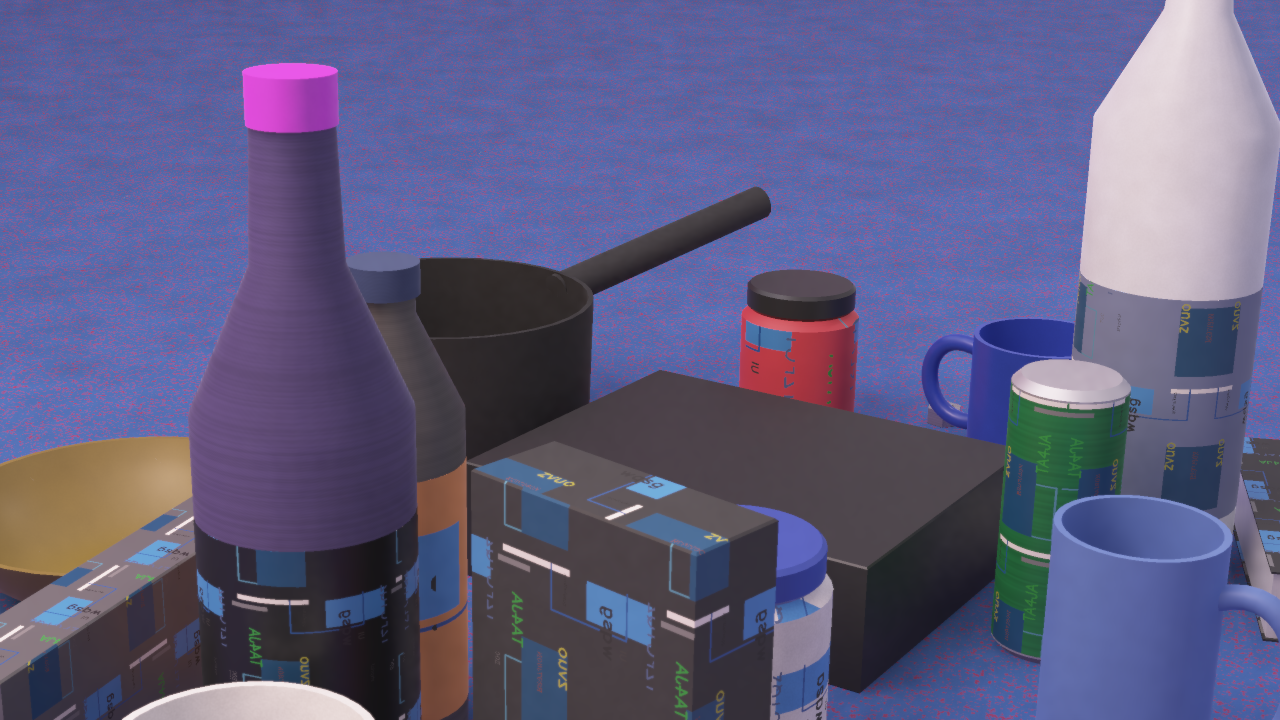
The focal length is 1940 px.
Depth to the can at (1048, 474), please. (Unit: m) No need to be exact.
0.87
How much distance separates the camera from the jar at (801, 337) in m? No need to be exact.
1.13
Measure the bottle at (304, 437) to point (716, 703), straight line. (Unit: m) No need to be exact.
0.16
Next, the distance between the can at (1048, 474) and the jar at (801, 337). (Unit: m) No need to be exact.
0.29
